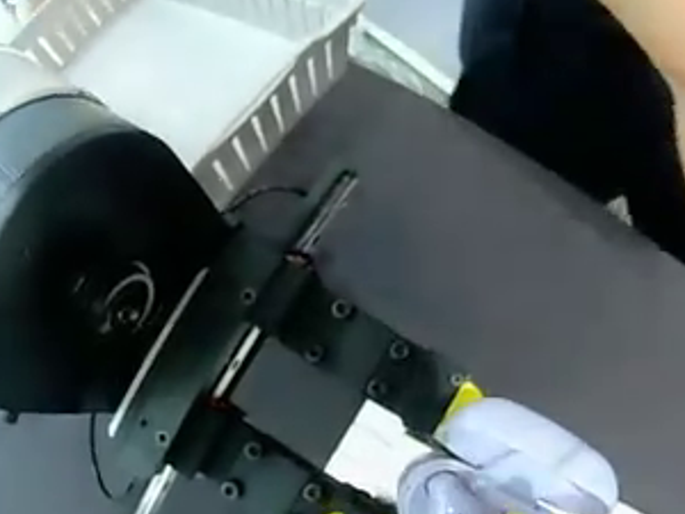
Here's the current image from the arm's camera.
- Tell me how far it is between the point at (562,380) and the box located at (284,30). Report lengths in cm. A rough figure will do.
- 37 centimetres
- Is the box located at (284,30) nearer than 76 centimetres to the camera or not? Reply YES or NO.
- YES
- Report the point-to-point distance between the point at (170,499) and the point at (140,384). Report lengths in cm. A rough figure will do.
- 22 centimetres
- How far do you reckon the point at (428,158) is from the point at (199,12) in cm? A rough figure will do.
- 30 centimetres
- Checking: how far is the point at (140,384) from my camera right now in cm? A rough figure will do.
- 12 centimetres
